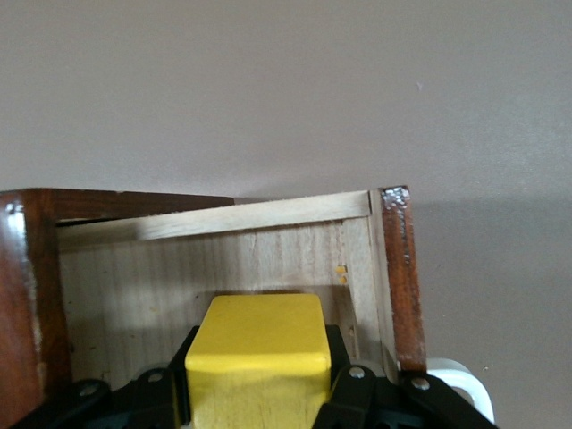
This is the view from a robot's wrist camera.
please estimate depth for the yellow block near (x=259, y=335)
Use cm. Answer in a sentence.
The scene depth at the yellow block near (x=259, y=335) is 12.5 centimeters.
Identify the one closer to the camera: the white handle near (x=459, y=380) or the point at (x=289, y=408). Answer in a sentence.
Depth-wise, of the white handle near (x=459, y=380) and the point at (x=289, y=408), the nearer is the point at (x=289, y=408).
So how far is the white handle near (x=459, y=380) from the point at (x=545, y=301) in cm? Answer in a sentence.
As the crow flies, the white handle near (x=459, y=380) to the point at (x=545, y=301) is 17.9 centimeters.
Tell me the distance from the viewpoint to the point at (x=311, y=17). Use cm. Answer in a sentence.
The estimated depth of the point at (x=311, y=17) from the camera is 29.5 centimeters.
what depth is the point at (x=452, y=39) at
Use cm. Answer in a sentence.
The z-distance from the camera to the point at (x=452, y=39) is 27.5 centimeters.
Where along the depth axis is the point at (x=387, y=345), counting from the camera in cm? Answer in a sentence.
Measured from the camera, the point at (x=387, y=345) is 13.0 centimeters away.
